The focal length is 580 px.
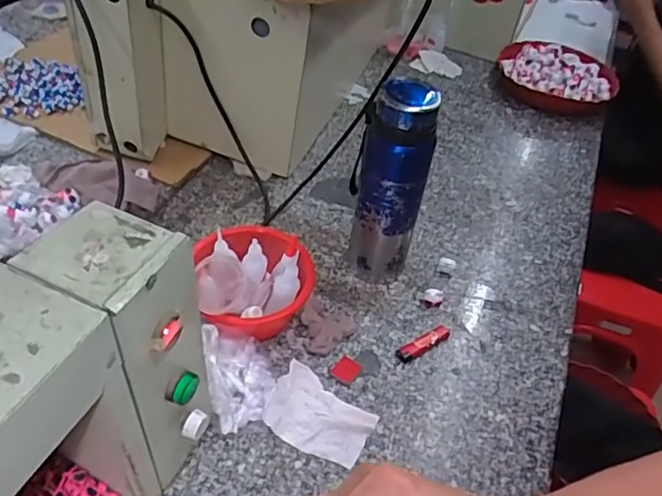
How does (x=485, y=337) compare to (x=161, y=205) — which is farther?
(x=161, y=205)

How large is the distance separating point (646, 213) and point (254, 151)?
37.68 inches

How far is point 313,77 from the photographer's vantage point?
1132 mm

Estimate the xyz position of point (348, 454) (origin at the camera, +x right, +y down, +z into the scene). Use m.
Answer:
(0.018, 0.219, 0.617)

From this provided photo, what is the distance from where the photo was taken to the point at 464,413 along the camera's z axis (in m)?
0.66

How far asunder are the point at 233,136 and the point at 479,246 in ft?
1.35

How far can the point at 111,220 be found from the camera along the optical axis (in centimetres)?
43.1

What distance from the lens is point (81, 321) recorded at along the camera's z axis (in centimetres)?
36.3

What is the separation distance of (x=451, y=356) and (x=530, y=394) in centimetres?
10.3

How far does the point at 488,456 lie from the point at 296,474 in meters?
0.21

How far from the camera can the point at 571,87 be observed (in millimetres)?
1112

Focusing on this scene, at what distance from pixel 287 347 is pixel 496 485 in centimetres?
28.2

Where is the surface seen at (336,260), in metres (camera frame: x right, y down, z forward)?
(0.009, 0.018, 0.813)

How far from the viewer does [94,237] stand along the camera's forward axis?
0.41m

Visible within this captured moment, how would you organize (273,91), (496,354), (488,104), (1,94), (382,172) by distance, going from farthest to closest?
(488,104), (1,94), (273,91), (496,354), (382,172)

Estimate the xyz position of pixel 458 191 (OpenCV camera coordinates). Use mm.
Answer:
(209, -92, 935)

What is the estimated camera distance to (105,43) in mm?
764

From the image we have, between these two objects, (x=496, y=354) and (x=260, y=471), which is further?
(x=496, y=354)

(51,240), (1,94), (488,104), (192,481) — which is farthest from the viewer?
(488,104)

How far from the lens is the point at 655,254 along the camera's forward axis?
1206mm

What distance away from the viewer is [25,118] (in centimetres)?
96.1

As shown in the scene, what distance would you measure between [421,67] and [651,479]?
1.04 m

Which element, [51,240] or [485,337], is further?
[485,337]
